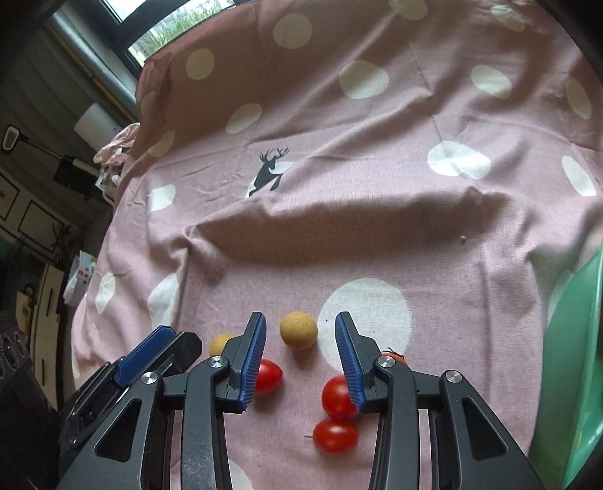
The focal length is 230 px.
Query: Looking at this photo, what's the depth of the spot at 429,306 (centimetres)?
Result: 14.1 cm
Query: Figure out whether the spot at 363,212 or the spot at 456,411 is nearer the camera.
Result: The spot at 456,411
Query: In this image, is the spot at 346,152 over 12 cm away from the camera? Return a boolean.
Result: True
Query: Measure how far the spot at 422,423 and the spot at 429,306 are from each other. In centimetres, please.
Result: 8.2 cm
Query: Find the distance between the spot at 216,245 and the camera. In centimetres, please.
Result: 21.1 cm
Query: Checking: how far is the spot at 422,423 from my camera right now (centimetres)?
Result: 10.9 cm
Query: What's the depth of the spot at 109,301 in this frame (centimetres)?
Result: 25.8 cm
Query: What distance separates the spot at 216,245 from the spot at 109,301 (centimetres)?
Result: 22.7 cm
